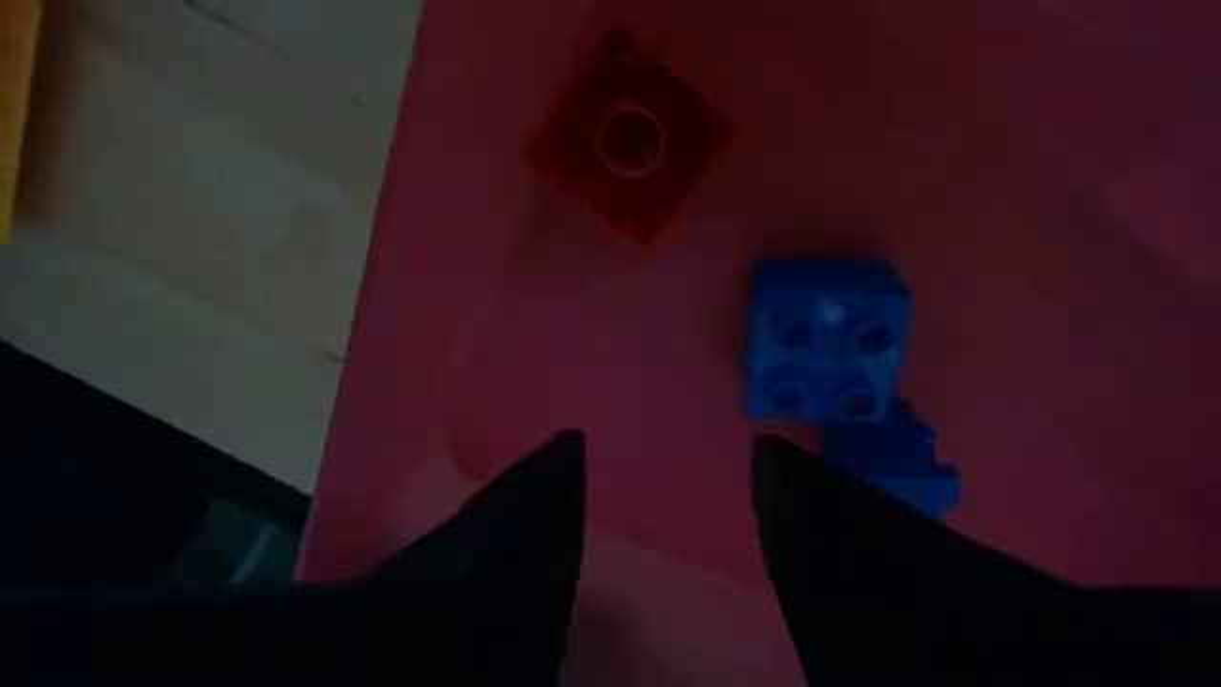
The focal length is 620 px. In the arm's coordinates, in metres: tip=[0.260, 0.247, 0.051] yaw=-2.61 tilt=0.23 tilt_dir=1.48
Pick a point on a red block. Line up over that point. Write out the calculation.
Red block: at (630, 142)
Spot straight below the gripper: (687, 308)
Error right in the picture ~ -0.013 m
Error up in the picture ~ 0.045 m
Picture right, in the arm's axes = (cos(yaw), sin(yaw)) = (cos(-2.61), sin(-2.61)) = (-0.862, -0.507)
Picture up, in the arm's axes = (-sin(yaw), cos(yaw)) = (0.507, -0.862)
Move = error right * picture right + error up * picture up = -0.013 * (-0.862, -0.507) + 0.045 * (0.507, -0.862) = (0.034, -0.032) m
Target = tip + move = (0.260, 0.247) + (0.034, -0.032) = (0.294, 0.215) m
Length of the move = sqrt(0.034**2 + (-0.032)**2) = 0.047 m
Lined up to begin with (within 0.02 m)? 0.047 >= 0.02, so no
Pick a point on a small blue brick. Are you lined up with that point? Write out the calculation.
Small blue brick: at (828, 304)
Spot straight below the gripper: (687, 308)
Error right in the picture ~ 0.029 m
Error up in the picture ~ 0.013 m
Picture right, in the arm's axes = (cos(yaw), sin(yaw)) = (cos(-2.61), sin(-2.61)) = (-0.862, -0.507)
Picture up, in the arm's axes = (-sin(yaw), cos(yaw)) = (0.507, -0.862)
Move = error right * picture right + error up * picture up = 0.029 * (-0.862, -0.507) + 0.013 * (0.507, -0.862) = (-0.018, -0.026) m
Target = tip + move = (0.260, 0.247) + (-0.018, -0.026) = (0.242, 0.221) m
Length of the move = sqrt((-0.018)**2 + (-0.026)**2) = 0.032 m
Lined up (within 0.02 m)? 0.032 >= 0.02, so no
